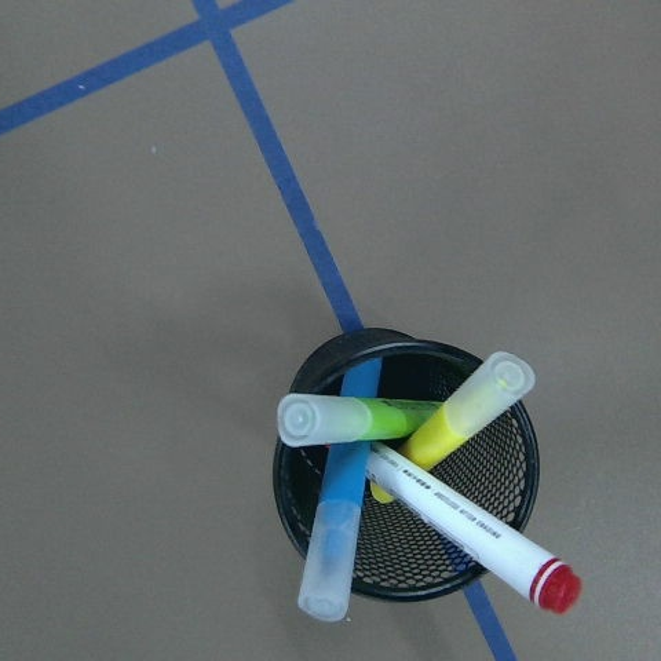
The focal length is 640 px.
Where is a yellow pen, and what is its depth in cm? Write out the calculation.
Pixel: (503, 379)
Endpoints: (450, 395), (481, 427)
Span in pixels = √((481 − 450)² + (427 − 395)²) = 45 px
Real span ≈ 1.5 cm
Distance from the camera = focal length × real span ÷ span in pixels = 640 × 1.5 ÷ 45 = 21.3 cm
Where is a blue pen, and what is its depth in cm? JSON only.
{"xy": [325, 588], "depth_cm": 19.4}
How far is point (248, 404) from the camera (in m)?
0.31
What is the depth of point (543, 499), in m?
0.32
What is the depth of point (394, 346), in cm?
21.6
